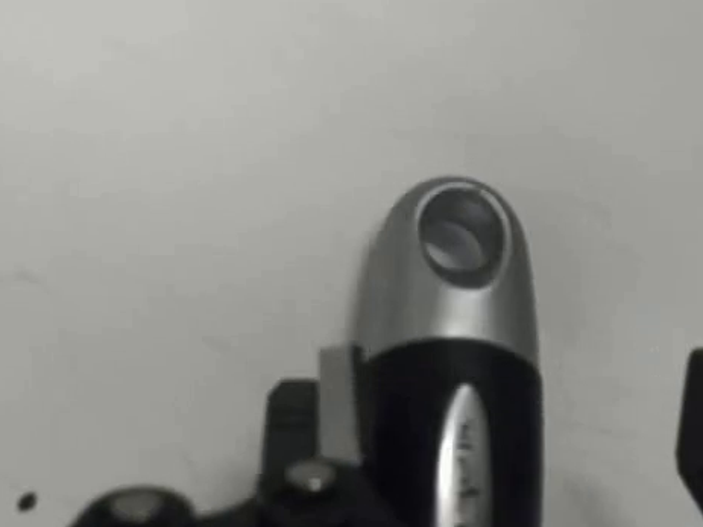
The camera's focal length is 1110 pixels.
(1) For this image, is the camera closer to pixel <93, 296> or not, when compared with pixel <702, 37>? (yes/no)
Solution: Yes
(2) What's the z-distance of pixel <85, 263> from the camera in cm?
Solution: 18.2
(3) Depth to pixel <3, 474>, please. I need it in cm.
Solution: 17.0
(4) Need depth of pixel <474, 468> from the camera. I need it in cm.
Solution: 15.8
